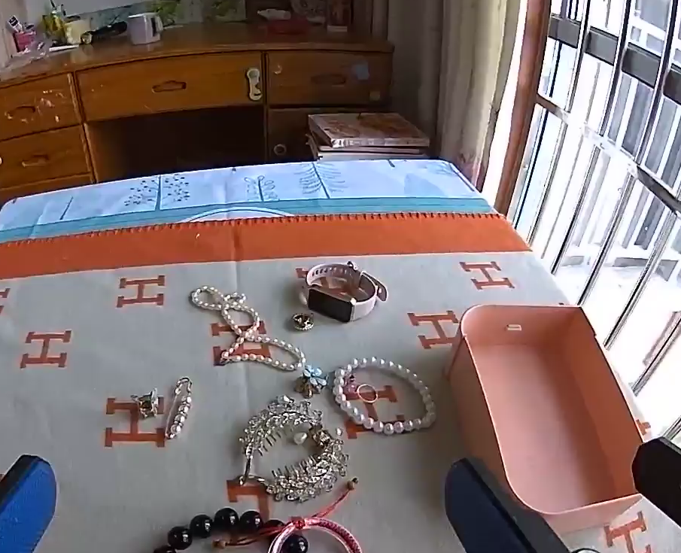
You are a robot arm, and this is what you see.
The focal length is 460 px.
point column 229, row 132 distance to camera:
1328 mm
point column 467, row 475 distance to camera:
101 mm
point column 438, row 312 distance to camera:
421 mm
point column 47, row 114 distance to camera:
1015 mm
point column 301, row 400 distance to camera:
330 mm
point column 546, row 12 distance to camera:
848 mm
